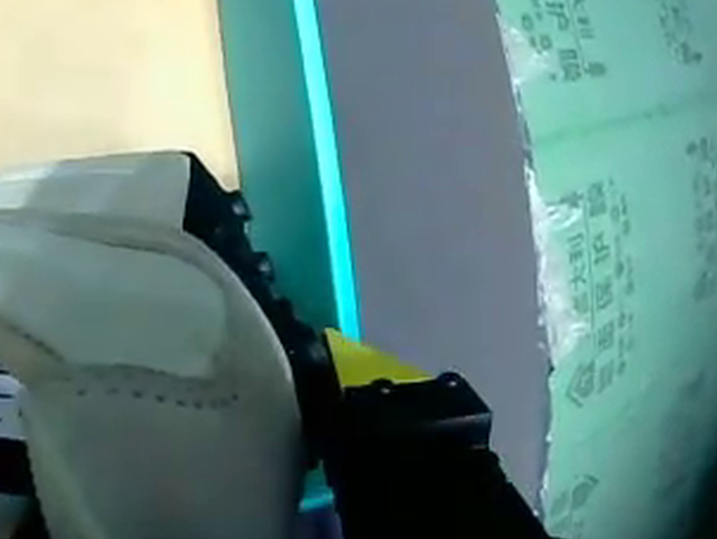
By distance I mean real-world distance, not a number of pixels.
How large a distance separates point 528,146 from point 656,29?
1.056m

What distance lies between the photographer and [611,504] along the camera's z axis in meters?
1.975

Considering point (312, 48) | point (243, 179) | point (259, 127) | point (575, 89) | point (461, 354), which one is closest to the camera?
point (312, 48)

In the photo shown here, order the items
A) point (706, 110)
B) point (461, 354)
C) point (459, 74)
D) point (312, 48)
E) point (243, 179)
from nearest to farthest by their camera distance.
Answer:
1. point (312, 48)
2. point (243, 179)
3. point (459, 74)
4. point (461, 354)
5. point (706, 110)

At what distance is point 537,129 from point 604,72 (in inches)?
17.90

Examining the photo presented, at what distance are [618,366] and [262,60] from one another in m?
1.948

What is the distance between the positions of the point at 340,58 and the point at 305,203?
0.558 ft

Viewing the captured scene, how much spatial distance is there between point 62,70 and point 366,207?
0.722ft

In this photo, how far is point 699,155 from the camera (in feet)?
6.305

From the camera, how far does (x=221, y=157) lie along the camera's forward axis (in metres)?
0.294

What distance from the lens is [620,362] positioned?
1.768m

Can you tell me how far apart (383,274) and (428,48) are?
0.566ft

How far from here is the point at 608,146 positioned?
5.217 feet

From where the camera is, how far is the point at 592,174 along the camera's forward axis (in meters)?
1.554

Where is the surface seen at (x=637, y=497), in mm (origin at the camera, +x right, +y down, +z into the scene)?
(1432, 1232, 2095)

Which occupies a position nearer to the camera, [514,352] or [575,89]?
[514,352]

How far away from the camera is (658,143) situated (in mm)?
1749

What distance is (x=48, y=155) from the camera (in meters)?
0.249

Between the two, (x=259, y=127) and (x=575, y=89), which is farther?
(x=575, y=89)

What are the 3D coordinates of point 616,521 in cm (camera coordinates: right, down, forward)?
(129.7, 131.2, 204.5)

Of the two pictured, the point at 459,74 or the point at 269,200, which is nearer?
the point at 269,200

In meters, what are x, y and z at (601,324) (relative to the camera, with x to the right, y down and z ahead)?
(0.875, 0.236, 1.667)

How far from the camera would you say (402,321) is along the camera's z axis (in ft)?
1.232
